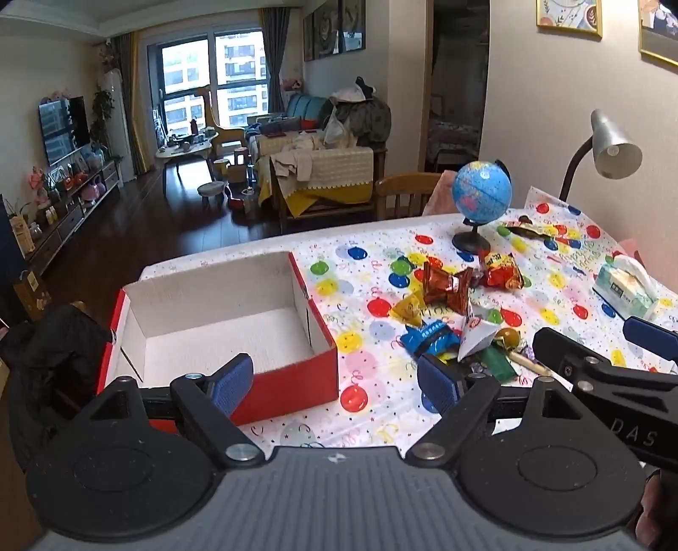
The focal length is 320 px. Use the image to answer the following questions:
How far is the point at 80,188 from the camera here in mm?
2388

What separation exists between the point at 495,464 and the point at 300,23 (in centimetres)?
510.6

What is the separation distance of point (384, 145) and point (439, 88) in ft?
10.49

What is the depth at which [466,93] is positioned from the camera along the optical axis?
3.58m

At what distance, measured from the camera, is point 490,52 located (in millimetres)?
990

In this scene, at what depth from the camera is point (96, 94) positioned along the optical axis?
2.71 meters

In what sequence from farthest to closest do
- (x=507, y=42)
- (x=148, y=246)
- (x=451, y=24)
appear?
(x=451, y=24), (x=148, y=246), (x=507, y=42)

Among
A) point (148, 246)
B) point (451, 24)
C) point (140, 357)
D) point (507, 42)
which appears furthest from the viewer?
point (451, 24)

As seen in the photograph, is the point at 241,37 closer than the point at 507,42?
No

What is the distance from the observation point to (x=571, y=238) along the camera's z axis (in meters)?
0.70

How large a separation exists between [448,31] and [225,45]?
3.32m

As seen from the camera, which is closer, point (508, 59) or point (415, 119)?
point (508, 59)

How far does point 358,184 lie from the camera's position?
2.17 metres

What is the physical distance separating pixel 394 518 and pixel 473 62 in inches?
186.33

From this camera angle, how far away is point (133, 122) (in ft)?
11.34

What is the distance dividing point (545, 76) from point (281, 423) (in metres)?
1.32

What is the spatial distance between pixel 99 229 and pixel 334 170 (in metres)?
2.43

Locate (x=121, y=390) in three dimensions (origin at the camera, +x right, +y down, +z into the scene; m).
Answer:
(-0.067, 0.034, 0.078)

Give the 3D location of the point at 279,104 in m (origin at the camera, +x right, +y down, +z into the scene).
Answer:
(-0.862, -2.707, 4.252)

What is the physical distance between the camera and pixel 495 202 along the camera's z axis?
0.58 meters

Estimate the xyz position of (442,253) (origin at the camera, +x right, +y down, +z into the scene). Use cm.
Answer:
(23.8, -6.4, 67.9)

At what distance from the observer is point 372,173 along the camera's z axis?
7.040ft

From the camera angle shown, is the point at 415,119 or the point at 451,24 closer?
the point at 415,119
